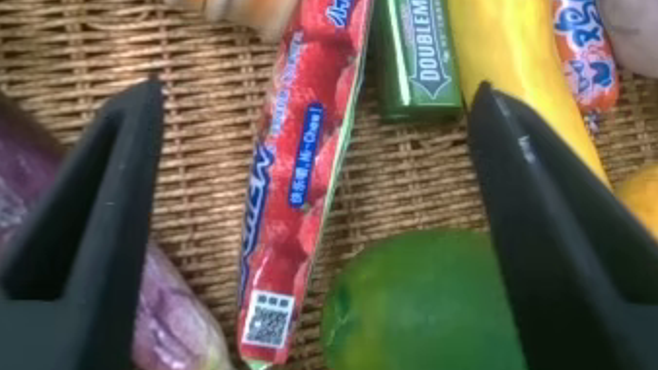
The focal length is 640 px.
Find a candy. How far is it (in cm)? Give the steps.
Position in the image: (308, 104)
Edges: (258, 143), (342, 160)
Span in pixels = sqrt((342 - 258)^2 + (160 - 143)^2) = 86 px
Actual span: about 2.7 cm
Depth = focal length * actual span / span in pixels = 640 * 2.7 / 86 = 20.1 cm
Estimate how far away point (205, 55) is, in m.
0.235
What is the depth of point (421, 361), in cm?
17.0
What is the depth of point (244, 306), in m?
0.192
